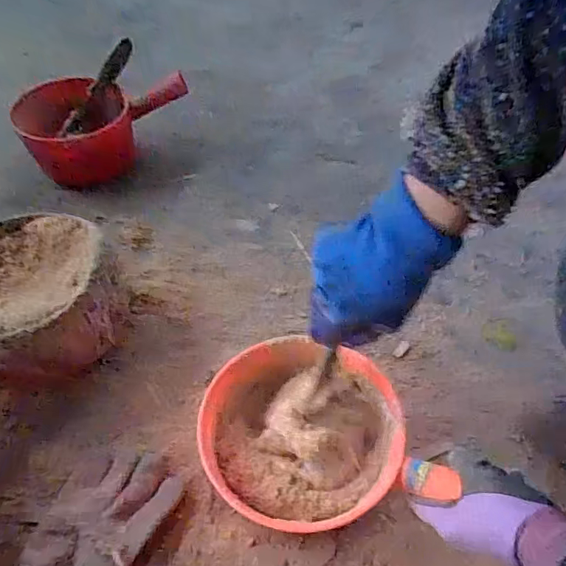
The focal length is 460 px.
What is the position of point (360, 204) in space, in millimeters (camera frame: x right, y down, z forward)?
(131, -130, 791)

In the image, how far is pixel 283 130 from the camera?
93.5 centimetres

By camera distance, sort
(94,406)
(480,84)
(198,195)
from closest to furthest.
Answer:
(480,84), (94,406), (198,195)

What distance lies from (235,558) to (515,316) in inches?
18.94

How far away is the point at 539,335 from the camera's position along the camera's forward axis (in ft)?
1.98

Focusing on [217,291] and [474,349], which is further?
[217,291]

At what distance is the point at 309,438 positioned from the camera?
1.317ft

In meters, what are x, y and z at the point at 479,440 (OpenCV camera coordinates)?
(0.230, 0.186, 0.513)

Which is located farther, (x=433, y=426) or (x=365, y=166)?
(x=365, y=166)

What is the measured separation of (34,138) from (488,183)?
73.4 centimetres

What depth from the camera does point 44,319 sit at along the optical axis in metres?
0.49

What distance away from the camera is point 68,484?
473 millimetres

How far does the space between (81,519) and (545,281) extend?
0.68m

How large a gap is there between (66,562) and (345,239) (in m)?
0.40

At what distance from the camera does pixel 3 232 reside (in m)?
0.61

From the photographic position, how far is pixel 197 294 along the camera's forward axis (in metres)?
0.65

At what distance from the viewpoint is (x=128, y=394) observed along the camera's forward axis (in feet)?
1.82

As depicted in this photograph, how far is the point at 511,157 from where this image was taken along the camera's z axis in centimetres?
28.4

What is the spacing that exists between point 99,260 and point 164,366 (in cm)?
15.3

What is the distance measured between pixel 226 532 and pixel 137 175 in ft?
1.97

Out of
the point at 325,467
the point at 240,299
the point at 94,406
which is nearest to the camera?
the point at 325,467

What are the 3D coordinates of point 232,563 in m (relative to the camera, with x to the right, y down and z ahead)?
(-0.052, 0.282, 0.430)

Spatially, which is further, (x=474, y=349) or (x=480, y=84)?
(x=474, y=349)
